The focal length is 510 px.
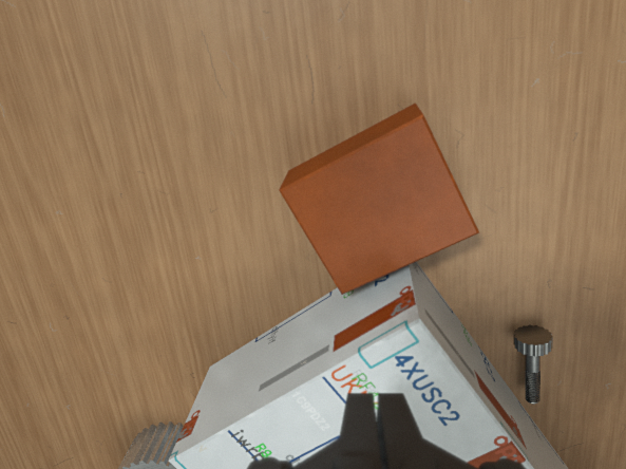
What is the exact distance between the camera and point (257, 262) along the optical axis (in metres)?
0.207

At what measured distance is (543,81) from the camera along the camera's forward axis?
17.1 centimetres

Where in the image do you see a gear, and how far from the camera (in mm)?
(151,461), 222 mm

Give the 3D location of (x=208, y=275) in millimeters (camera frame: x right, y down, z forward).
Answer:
(-43, 17, 211)

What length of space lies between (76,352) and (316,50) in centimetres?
17.0

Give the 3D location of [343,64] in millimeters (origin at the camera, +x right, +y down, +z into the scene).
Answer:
(11, -59, 175)

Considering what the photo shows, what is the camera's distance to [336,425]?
0.544 feet

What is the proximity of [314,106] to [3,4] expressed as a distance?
0.369 ft

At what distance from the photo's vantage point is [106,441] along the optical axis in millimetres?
252

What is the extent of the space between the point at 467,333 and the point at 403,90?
100 millimetres

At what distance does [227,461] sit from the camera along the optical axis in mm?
176

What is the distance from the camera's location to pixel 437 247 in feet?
0.556

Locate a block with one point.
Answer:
(378,201)

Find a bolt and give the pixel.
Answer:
(532, 349)

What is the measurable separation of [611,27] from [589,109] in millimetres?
26

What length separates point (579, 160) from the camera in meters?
0.180

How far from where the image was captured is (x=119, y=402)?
0.242m

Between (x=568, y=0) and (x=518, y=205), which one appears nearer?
(x=568, y=0)
